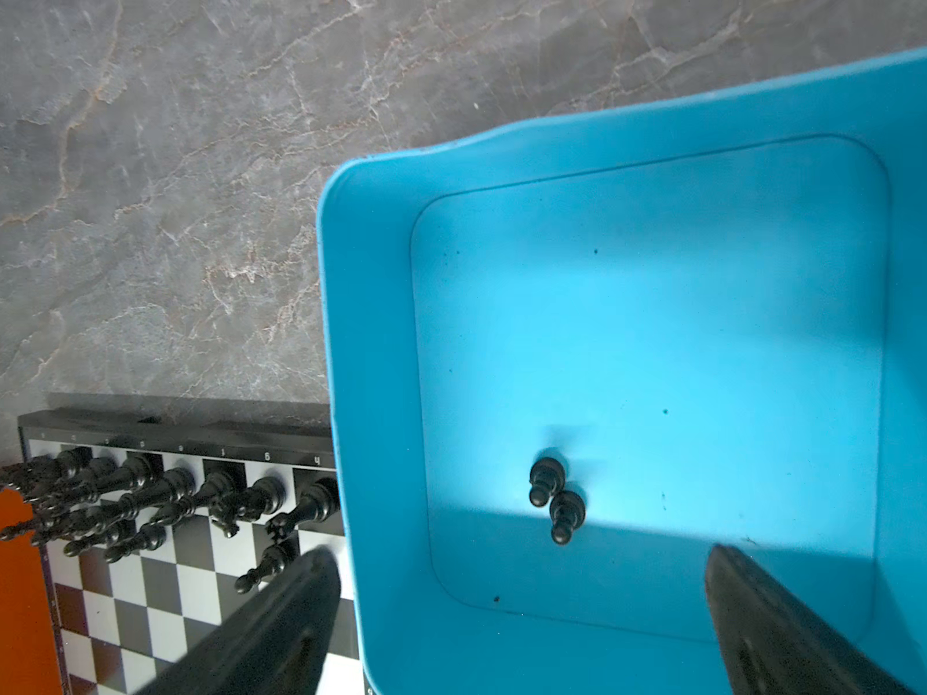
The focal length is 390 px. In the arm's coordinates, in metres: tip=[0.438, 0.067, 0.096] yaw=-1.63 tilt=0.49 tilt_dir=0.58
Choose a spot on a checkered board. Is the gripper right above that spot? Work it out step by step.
Checkered board: pixel (136, 609)
Going straight down, the gripper lands at: (571, 453)
Error right in the image ≈ -0.276 m
Error up in the image ≈ -0.118 m
Image right, in the arm's axes = (cos(yaw), sin(yaw)) = (cos(-1.63), sin(-1.63)) = (-0.059, -0.998)
Image up, in the arm's axes = (-sin(yaw), cos(yaw)) = (0.998, -0.059)
Move = error right * image right + error up * image up = -0.276 * (-0.059, -0.998) + (-0.118) * (0.998, -0.059) = (-0.101, 0.282) m
Goal = tip + move = (0.438, 0.067) + (-0.101, 0.282) = (0.337, 0.349) m
Length of the move = sqrt((-0.101)^2 + 0.282^2) = 0.300 m
Lined up (within 0.02 m)? 0.300 >= 0.02, so no
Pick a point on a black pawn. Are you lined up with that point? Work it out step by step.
Black pawn: pixel (318, 503)
Going straight down, the gripper lands at: (571, 453)
Error right in the image ≈ -0.119 m
Error up in the image ≈ -0.027 m
Image right, in the arm's axes = (cos(yaw), sin(yaw)) = (cos(-1.63), sin(-1.63)) = (-0.059, -0.998)
Image up, in the arm's axes = (-sin(yaw), cos(yaw)) = (0.998, -0.059)
Move = error right * image right + error up * image up = -0.119 * (-0.059, -0.998) + (-0.027) * (0.998, -0.059) = (-0.020, 0.120) m
Goal = tip + move = (0.438, 0.067) + (-0.020, 0.120) = (0.418, 0.187) m
Length of the move = sqrt((-0.020)^2 + 0.120^2) = 0.122 m
Lined up (within 0.02 m)? 0.122 >= 0.02, so no
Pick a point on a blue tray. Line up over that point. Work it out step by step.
Blue tray: pixel (723, 293)
Going straight down, the gripper lands at: (571, 453)
Error right in the image ≈ 0.057 m
Error up in the image ≈ 0.065 m
Image right, in the arm's axes = (cos(yaw), sin(yaw)) = (cos(-1.63), sin(-1.63)) = (-0.059, -0.998)
Image up, in the arm's axes = (-sin(yaw), cos(yaw)) = (0.998, -0.059)
Move = error right * image right + error up * image up = 0.057 * (-0.059, -0.998) + 0.065 * (0.998, -0.059) = (0.062, -0.061) m
Goal = tip + move = (0.438, 0.067) + (0.062, -0.061) = (0.500, 0.006) m
Length of the move = sqrt(0.062^2 + (-0.061)^2) = 0.087 m
Lined up before the move (within 0.02 m)? 0.087 >= 0.02, so no
